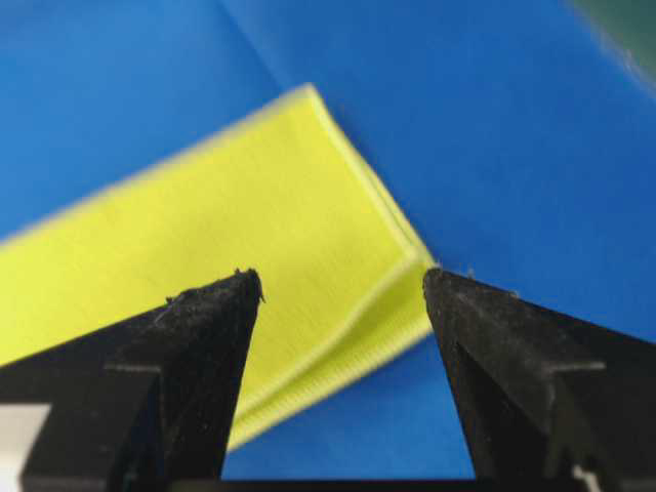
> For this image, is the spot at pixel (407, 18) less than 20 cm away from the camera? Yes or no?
No.
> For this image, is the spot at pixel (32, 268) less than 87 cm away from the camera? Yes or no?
Yes.
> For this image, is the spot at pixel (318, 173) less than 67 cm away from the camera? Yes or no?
Yes.
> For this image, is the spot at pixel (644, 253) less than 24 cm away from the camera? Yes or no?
No.
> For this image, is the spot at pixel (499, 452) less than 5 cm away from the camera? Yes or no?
No.
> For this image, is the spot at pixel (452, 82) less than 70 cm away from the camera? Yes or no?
Yes.
